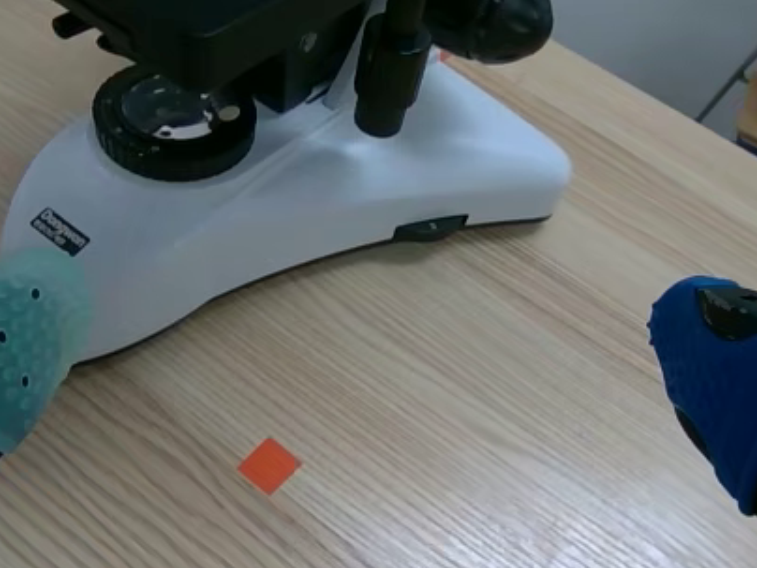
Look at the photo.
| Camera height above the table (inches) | 12 |
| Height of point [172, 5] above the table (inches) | 7 |
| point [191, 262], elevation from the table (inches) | 2 |
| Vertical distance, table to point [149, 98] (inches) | 3 |
